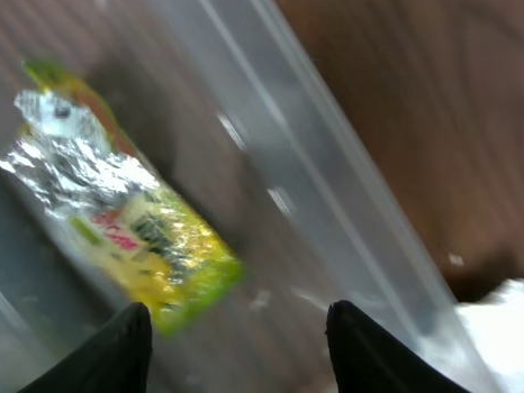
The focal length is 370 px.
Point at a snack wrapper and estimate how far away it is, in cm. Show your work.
Pixel: (145, 239)
Opposite edges: (17, 96), (210, 304)
Apparent size = sqrt((210 - 17)^2 + (304 - 96)^2) = 284 px
Physical size ≈ 14.1 cm
Distance = focal length * physical size / apparent size = 370 * 14.1 / 284 = 18.4 cm
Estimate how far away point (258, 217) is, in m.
0.207
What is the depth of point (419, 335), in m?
0.235
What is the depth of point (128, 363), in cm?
7.9
